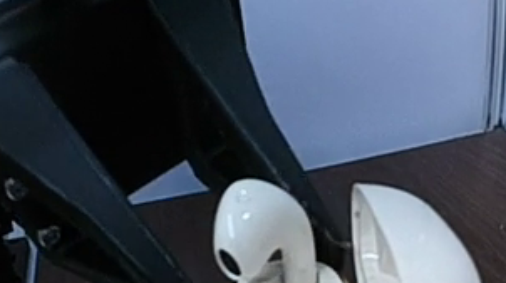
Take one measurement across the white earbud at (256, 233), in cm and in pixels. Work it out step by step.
Physical size ≈ 1.7 cm
Endpoints: (215, 220), (313, 251)
Size in the image = √((313 − 215)² + (251 − 220)²) = 103 px
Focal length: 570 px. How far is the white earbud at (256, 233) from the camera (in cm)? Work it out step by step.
Distance = focal length × physical size / size in the image = 570 × 1.7 / 103 = 9.4 cm
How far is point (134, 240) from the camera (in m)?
0.105
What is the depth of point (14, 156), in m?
0.109
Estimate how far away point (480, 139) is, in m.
0.839
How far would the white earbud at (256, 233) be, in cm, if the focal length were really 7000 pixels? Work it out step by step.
Distance = focal length × physical size / size in the image = 7000 × 1.7 / 103 = 115.5 cm
